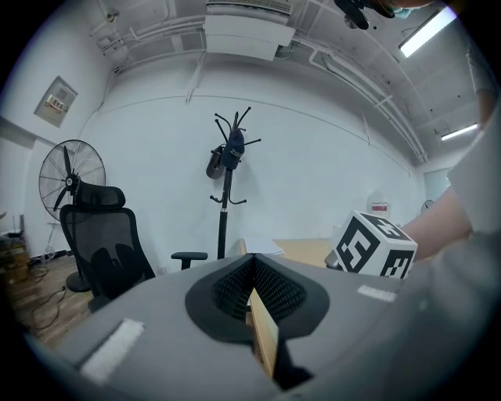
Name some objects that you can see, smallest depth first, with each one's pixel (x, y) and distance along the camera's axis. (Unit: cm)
1. dark blue cap: [234, 149], 68.0 cm
2. white paper: [262, 245], 72.2 cm

